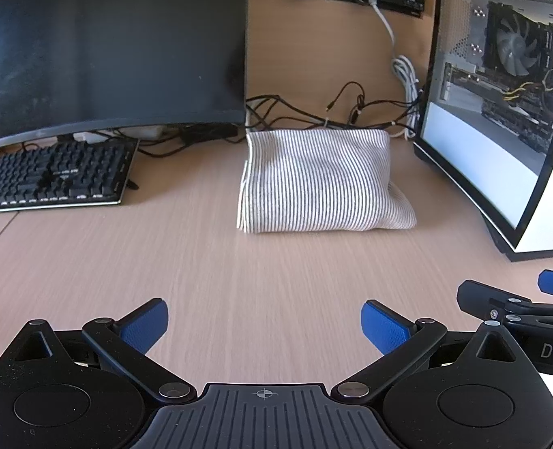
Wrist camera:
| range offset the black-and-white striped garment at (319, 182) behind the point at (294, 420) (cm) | 27.3 |
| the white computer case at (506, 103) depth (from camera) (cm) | 31.1 |
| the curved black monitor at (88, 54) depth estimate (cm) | 32.8 |
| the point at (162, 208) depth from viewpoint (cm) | 37.8 |
